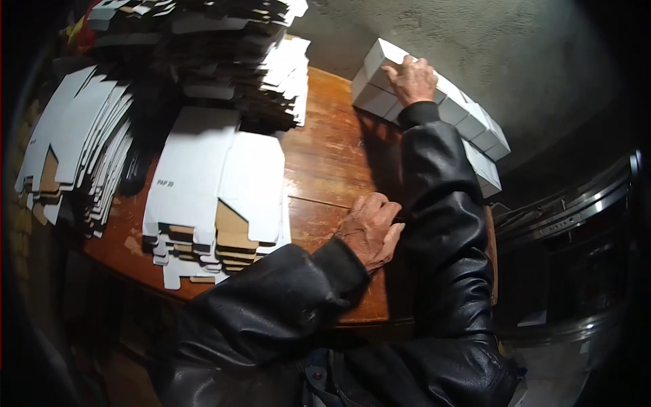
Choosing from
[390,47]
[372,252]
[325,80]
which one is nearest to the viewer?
[372,252]

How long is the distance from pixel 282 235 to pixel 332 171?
16.0 cm

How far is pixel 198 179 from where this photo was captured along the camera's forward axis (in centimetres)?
25.4

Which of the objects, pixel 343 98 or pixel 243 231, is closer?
pixel 243 231

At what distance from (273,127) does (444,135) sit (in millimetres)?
308

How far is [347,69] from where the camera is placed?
48.8 centimetres

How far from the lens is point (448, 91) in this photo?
0.414 m

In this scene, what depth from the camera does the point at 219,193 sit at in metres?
0.260

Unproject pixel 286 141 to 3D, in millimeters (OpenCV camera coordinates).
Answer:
(-74, -115, 382)

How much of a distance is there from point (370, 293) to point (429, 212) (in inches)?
6.66

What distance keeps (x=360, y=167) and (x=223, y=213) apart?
0.922ft

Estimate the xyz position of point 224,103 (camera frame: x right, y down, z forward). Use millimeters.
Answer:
(-187, -183, 322)

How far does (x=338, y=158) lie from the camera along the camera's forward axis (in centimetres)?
41.1

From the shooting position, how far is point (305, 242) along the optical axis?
32.2cm

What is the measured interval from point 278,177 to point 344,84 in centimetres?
37.4

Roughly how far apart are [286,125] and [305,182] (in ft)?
0.426

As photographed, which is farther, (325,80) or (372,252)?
(325,80)

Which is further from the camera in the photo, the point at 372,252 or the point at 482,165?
the point at 482,165

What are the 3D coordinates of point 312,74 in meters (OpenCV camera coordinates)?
(-0.036, -0.346, 0.487)

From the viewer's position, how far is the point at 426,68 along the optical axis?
1.010ft

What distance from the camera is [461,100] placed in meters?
0.440

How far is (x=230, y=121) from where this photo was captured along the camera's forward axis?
315 mm

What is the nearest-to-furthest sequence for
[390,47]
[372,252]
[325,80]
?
1. [372,252]
2. [390,47]
3. [325,80]
